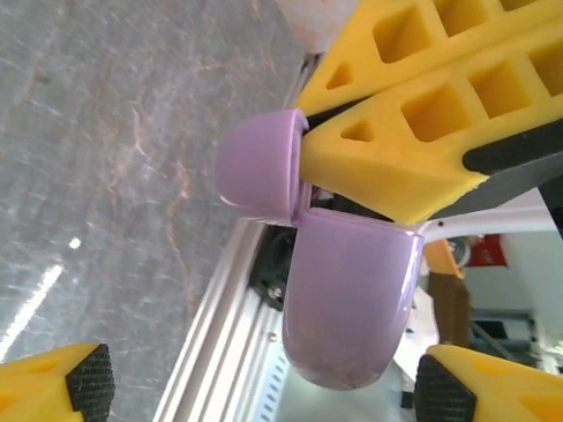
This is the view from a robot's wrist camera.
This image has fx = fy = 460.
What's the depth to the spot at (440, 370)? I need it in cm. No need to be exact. 8
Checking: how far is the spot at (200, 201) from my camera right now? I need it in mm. 437
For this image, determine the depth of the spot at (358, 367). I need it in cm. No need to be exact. 8
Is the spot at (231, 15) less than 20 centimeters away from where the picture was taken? no
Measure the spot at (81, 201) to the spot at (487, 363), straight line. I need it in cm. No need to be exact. 31
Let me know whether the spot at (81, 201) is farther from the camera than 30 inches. no
